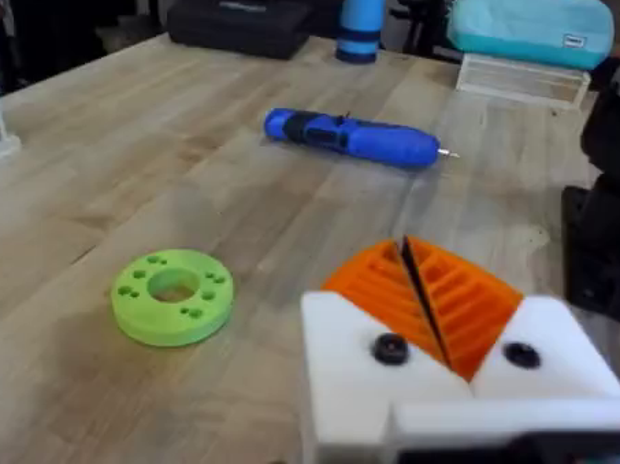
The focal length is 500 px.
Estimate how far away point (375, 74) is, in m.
0.835
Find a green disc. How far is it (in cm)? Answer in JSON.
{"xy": [174, 296], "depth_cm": 38.3}
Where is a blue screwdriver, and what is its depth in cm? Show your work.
Pixel: (349, 140)
Endpoints: (265, 124), (438, 153)
Apparent span = sqrt((438 - 265)^2 + (153 - 124)^2) = 175 px
Actual span: about 20.3 cm
Depth = focal length * actual span / apparent span = 500 * 20.3 / 175 = 58.0 cm
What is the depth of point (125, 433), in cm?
29.6
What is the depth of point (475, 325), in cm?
15.5
